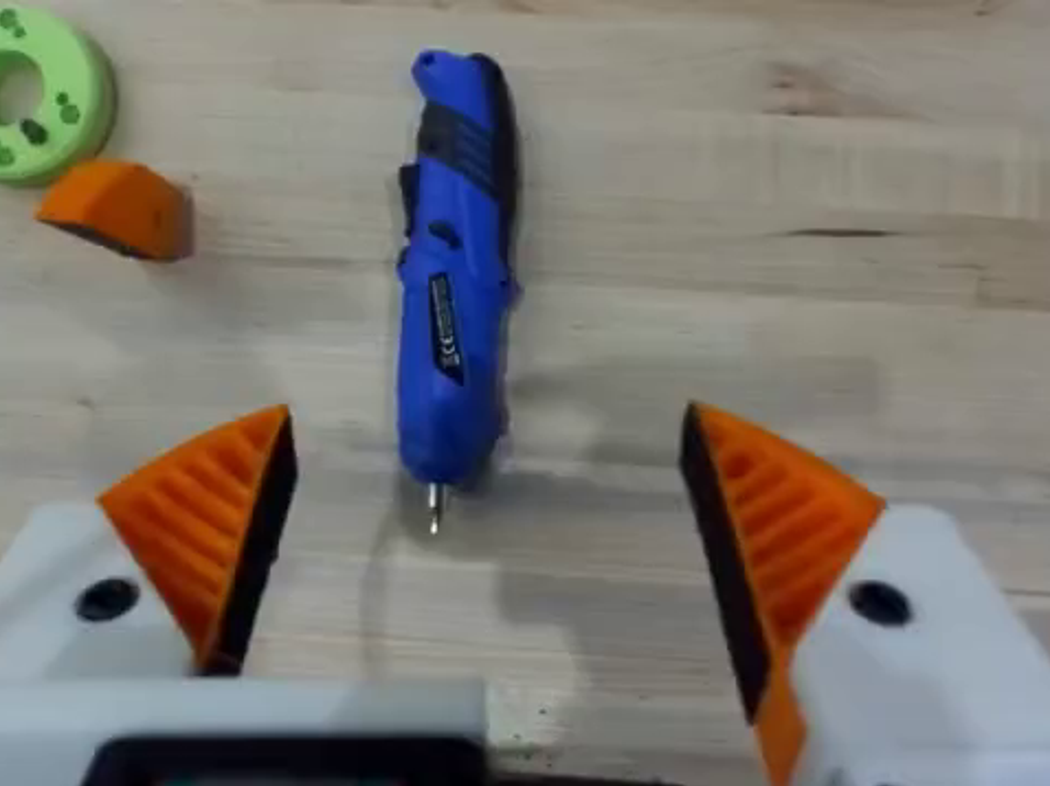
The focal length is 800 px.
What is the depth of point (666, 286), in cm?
40.1
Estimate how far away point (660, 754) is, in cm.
39.5
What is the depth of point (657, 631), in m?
0.396
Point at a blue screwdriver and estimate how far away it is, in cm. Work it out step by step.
Position in the image: (458, 264)
Endpoints: (448, 486), (464, 54)
Apparent size = sqrt((464 - 448)^2 + (486 - 54)^2) = 432 px
Actual size ≈ 20.0 cm
Depth = focal length * actual size / apparent size = 800 * 20.0 / 432 = 37.0 cm
